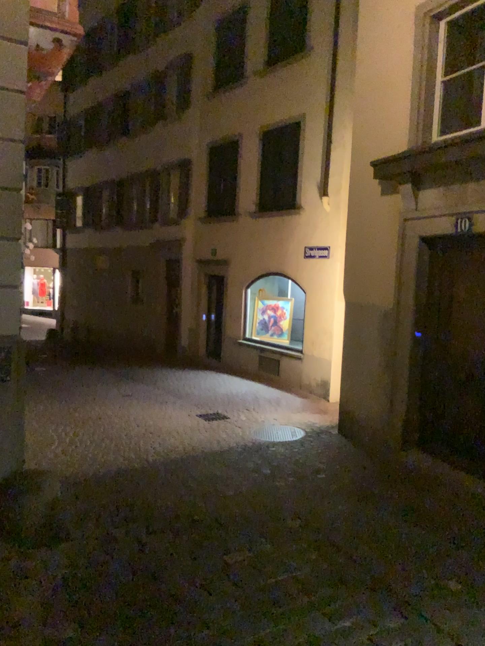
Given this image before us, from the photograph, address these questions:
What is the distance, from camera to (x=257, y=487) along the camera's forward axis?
468cm

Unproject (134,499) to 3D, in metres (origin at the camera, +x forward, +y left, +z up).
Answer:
(4.37, 0.87, -1.49)

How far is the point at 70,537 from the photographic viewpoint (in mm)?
3643

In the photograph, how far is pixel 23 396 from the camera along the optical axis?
143 inches

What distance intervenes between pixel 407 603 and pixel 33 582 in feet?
6.79

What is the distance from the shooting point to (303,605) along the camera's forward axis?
288 centimetres

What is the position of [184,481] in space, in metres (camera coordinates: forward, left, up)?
(4.78, 0.50, -1.47)

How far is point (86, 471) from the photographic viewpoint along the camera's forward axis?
494 cm

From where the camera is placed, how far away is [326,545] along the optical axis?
360cm

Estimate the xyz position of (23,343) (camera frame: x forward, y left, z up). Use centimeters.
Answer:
(368, 149, -19)

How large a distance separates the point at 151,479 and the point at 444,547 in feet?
8.10

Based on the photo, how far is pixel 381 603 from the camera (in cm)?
293

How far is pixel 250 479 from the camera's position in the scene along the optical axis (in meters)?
4.86

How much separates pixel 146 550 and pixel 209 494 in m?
1.06

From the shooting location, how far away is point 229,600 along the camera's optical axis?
114 inches
